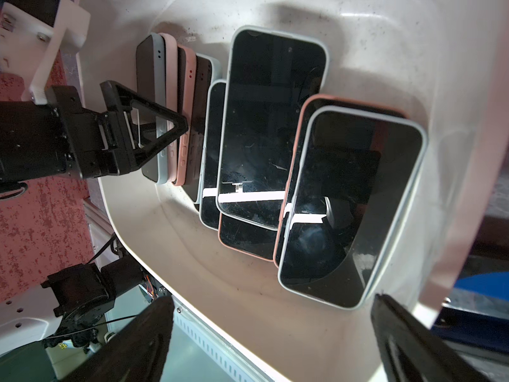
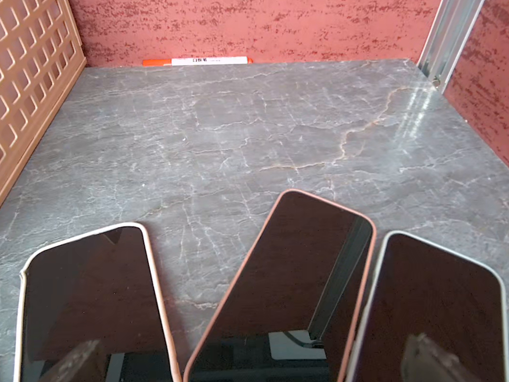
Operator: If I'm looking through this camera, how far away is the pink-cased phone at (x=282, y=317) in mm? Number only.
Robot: 187
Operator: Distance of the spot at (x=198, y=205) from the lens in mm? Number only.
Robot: 252
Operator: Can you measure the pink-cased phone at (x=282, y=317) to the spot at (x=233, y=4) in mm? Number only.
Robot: 346
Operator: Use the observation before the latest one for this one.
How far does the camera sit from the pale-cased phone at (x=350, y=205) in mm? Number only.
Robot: 155
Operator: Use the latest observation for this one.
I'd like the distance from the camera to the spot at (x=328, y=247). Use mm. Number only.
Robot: 219
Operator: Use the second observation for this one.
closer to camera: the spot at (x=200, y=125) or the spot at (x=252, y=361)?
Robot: spot at (x=252, y=361)
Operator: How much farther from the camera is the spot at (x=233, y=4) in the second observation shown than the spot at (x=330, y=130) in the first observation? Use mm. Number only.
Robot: 242
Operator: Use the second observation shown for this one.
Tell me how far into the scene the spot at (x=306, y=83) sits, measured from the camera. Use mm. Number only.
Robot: 379
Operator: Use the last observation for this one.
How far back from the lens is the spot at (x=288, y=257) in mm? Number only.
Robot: 213
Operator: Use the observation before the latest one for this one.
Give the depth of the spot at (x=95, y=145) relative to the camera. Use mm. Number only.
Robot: 190
